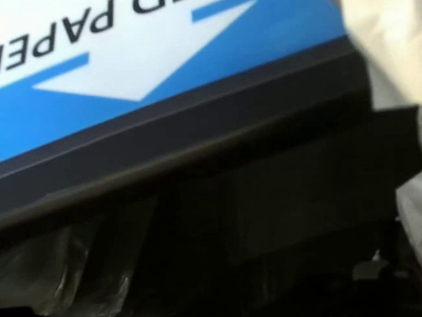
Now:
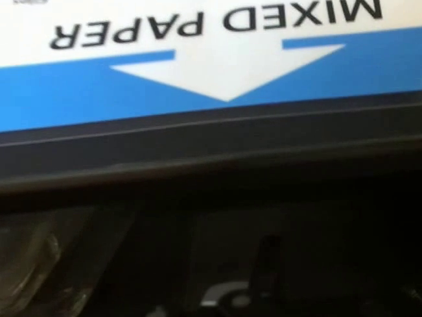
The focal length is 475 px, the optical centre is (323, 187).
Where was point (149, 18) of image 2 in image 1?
[63, 20]
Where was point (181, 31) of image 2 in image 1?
[94, 27]
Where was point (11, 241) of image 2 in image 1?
[34, 253]
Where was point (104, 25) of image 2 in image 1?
[23, 39]
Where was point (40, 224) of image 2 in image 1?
[57, 231]
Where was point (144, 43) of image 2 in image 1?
[60, 50]
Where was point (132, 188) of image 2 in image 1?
[75, 210]
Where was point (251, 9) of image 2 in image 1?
out of view
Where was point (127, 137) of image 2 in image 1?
[55, 161]
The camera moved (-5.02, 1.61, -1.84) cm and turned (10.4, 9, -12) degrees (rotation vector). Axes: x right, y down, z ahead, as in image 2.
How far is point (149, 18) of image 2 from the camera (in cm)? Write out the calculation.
Match in image 1: (63, 20)
Lens distortion: small
Without the rotation = (63, 20) rotated by (-10.4, -9, 12) degrees = (11, 41)
Parallax in x = 11 - 149 = -138 px
Pixels from centre = 11 - 323 = -312 px
Depth = (focal length · move right - pixels from centre · move ahead) / parallax = (475 · (-5.02) - (-312) · (-1.84)) / (-138) = (-2384.5 - 574.08) / (-138) = -2958.58 / (-138) = 21.4 cm
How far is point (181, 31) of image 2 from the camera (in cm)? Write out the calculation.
Match in image 1: (94, 27)
Lens distortion: small
Without the rotation = (94, 27) rotated by (-10.4, -9, 12) degrees = (42, 56)
Parallax in x = 42 - 181 = -139 px
Pixels from centre = 42 - 323 = -281 px
Depth = (focal length · move right - pixels from centre · move ahead) / parallax = (475 · (-5.02) - (-281) · (-1.84)) / (-139) = (-2384.5 - 517.04) / (-139) = -2901.54 / (-139) = 20.9 cm
